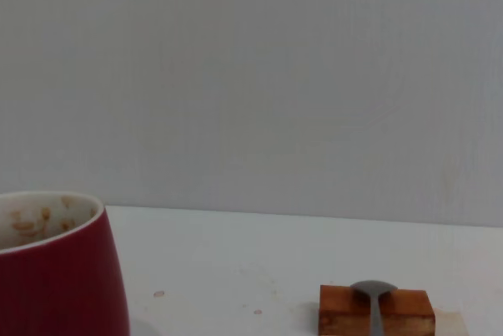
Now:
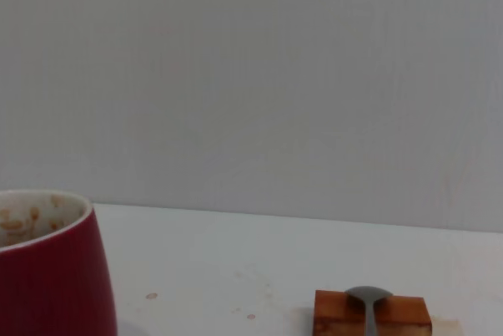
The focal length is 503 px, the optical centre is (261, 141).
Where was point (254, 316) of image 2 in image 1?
[260, 311]
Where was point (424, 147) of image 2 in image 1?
[423, 143]
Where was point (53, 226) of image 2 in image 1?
[65, 227]
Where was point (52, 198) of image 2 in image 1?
[63, 199]
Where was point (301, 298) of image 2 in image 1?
[306, 294]
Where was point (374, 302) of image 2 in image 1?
[379, 296]
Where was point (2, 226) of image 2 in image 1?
[13, 226]
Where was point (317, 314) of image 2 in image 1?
[322, 308]
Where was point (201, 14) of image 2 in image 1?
[201, 16]
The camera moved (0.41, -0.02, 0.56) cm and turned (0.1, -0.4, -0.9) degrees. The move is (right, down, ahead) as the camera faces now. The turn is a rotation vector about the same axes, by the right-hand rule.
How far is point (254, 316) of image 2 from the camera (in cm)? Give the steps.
In image 1: (260, 311)
Lens distortion: small
Corrected for the turn = (260, 311) rotated by (-0.1, 0.4, 0.9) degrees = (261, 312)
Shift in x = 261 - 254 = 7 px, too small to triangulate
Estimated depth: about 30.2 cm
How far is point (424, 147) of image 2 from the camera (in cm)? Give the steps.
In image 1: (423, 143)
Lens distortion: small
Corrected for the turn = (423, 143) rotated by (-0.1, 0.4, 0.9) degrees = (427, 146)
Shift in x = 427 - 424 = 3 px, too small to triangulate
Estimated depth: about 42.4 cm
